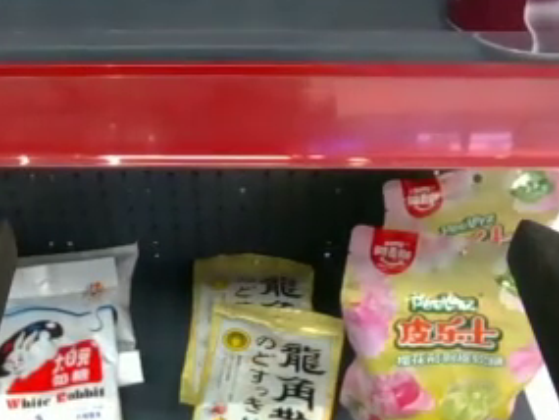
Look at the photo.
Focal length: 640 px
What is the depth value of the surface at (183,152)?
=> About 26.2 centimetres.
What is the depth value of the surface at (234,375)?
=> About 59.8 centimetres.
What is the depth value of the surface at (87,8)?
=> About 29.1 centimetres.
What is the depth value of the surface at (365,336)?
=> About 53.9 centimetres.
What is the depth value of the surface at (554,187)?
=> About 59.9 centimetres.
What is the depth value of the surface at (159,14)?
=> About 28.7 centimetres.
